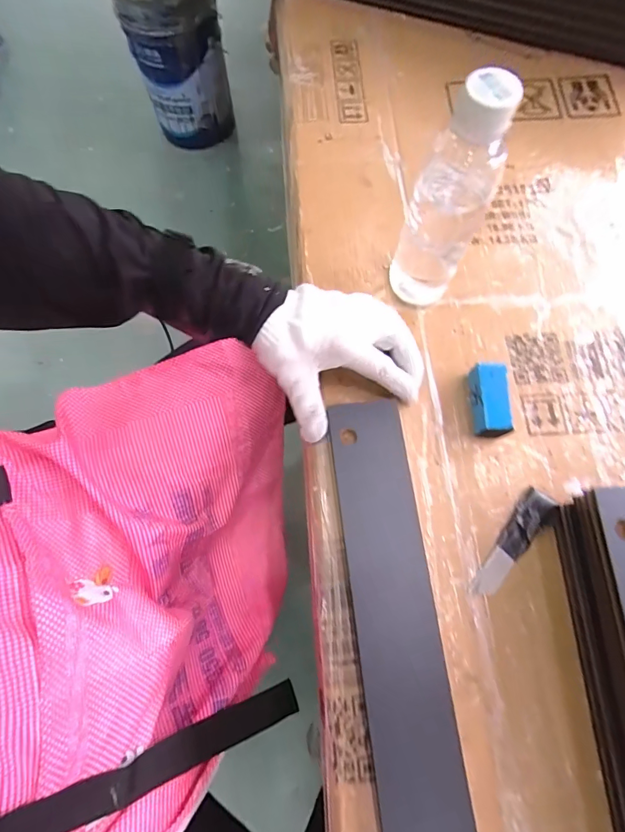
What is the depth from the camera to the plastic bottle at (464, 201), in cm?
31.6
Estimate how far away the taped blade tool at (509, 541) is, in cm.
33.2
